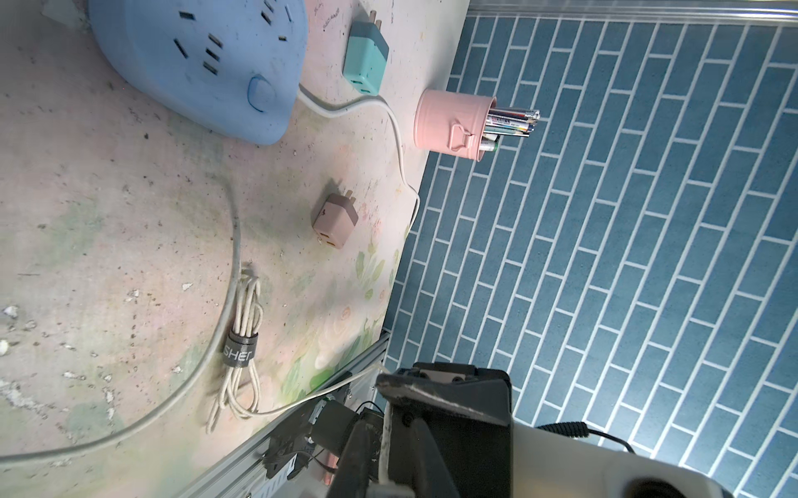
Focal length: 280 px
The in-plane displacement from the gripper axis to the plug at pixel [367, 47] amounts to 2.1 centimeters left and 14.2 centimeters up.
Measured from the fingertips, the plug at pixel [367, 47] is 29.5 centimeters away.
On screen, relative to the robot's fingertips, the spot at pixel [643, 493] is lower.
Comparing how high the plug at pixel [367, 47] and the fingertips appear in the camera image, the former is higher.
